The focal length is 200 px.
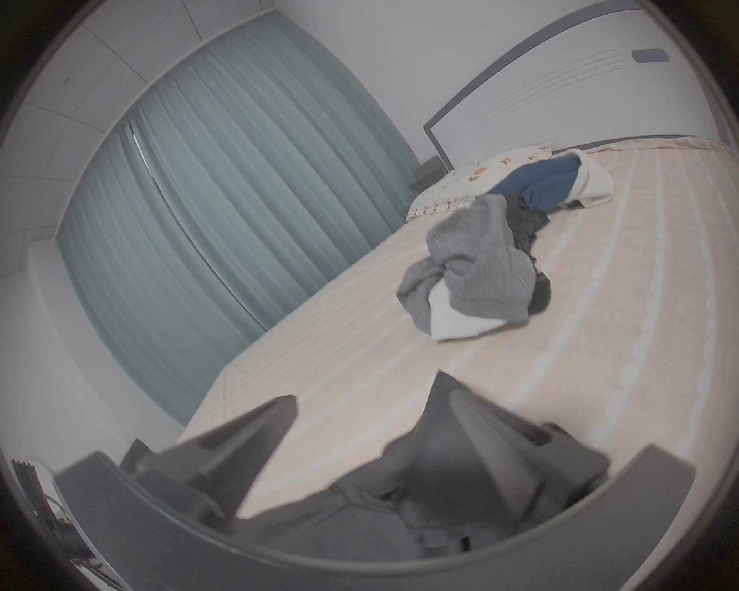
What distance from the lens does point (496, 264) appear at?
17.7 cm

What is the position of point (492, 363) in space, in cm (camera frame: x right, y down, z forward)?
(12.7, 7.0, 17.9)

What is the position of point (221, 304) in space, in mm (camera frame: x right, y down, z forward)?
(-1070, 60, 1244)

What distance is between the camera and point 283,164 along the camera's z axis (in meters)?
1.132

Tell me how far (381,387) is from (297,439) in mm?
152

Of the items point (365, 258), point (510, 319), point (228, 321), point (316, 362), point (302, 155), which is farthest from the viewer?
point (228, 321)

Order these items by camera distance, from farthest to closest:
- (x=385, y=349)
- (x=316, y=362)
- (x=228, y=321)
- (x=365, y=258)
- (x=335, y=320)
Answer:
(x=228, y=321) > (x=365, y=258) > (x=335, y=320) > (x=316, y=362) > (x=385, y=349)

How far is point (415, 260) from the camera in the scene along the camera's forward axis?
549mm

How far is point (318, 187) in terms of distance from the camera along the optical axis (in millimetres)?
1230

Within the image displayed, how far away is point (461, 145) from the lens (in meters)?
0.876

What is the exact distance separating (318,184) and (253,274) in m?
0.754

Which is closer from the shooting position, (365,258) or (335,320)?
(335,320)

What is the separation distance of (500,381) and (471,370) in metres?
0.035

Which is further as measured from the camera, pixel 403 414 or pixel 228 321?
pixel 228 321

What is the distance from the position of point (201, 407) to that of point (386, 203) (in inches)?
66.73

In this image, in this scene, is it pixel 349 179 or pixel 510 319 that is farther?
pixel 349 179

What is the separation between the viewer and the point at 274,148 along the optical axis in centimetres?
108.6

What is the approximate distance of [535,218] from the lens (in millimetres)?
290

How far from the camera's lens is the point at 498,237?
0.183 meters

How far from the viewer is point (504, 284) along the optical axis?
17.3cm

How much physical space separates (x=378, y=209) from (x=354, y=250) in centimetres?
35.7

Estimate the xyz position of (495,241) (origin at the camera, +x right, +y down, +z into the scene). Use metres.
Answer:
(0.131, -0.057, 0.182)

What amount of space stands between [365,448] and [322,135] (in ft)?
5.389
